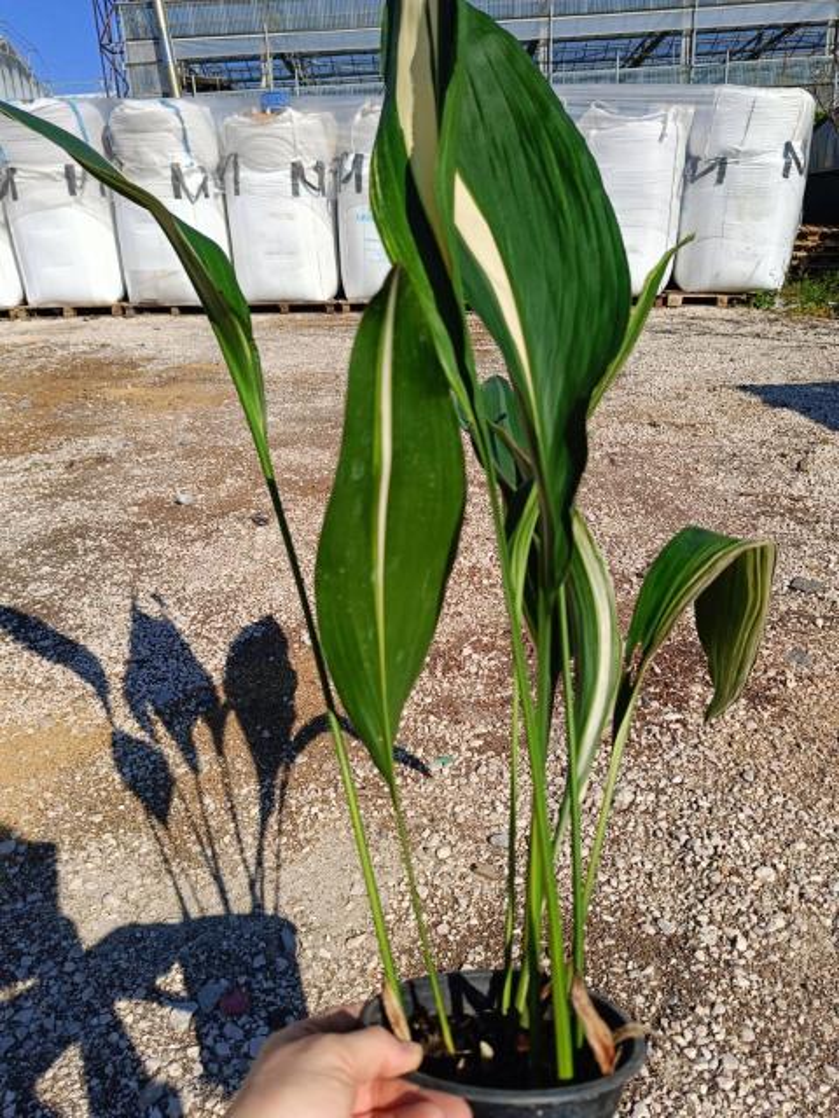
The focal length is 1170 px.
In the real world, how wide is the drooping leaf seen at (388, 517) (inches)?
roughly 2.5 in

For this image, determine the depth of the drooping leaf seen at (388, 517). Use inches.
roughly 22.5 in

Could you tell me how long the drooping leaf seen at (388, 517) is in the real world (inches)?
roughly 9.6 in

